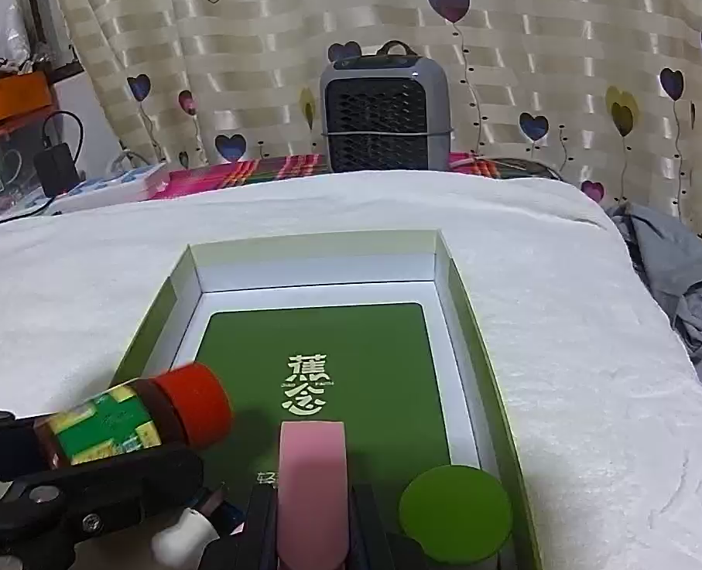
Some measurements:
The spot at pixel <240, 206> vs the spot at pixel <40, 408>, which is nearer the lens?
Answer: The spot at pixel <40, 408> sits closer.
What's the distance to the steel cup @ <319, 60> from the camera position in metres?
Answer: This image doesn't seem to have a steel cup in it.
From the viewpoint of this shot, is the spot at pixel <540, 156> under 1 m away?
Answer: yep
